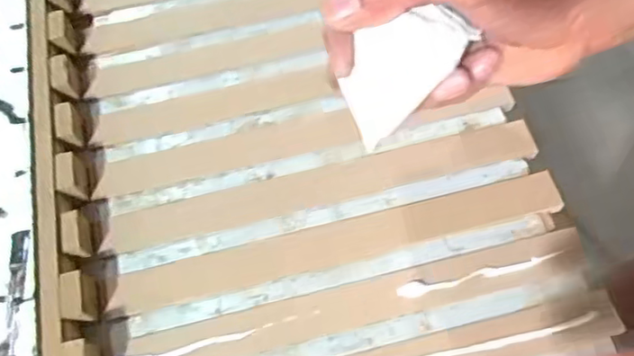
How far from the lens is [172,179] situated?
0.308m

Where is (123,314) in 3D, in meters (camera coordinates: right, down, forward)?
(-0.092, 0.065, 0.276)

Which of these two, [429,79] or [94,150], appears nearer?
[429,79]

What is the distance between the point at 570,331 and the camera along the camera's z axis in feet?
0.866

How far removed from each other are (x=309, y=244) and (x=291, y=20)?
0.144 m

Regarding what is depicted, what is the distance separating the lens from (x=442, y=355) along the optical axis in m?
0.262

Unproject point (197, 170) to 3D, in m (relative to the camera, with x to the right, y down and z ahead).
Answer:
(-0.064, -0.004, 0.310)

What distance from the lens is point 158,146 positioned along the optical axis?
31.6 centimetres

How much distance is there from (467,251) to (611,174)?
869 mm

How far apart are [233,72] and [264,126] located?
0.133 feet

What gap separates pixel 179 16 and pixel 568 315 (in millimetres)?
272

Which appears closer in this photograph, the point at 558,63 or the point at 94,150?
the point at 558,63

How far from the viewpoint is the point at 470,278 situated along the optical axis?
0.277m

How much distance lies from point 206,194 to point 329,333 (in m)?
0.095

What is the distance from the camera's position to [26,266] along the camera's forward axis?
265 mm

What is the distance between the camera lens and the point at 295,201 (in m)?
0.298

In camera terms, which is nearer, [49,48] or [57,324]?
[57,324]

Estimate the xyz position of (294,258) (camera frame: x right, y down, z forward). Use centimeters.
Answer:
(-1.1, 4.0, 28.6)

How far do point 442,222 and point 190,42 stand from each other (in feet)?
0.601

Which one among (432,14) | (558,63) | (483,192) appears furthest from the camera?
(483,192)

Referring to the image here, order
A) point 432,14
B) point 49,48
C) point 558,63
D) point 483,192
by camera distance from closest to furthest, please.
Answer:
point 432,14 < point 558,63 < point 483,192 < point 49,48

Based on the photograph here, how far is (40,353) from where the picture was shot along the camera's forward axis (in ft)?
0.814

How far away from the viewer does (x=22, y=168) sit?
287 millimetres
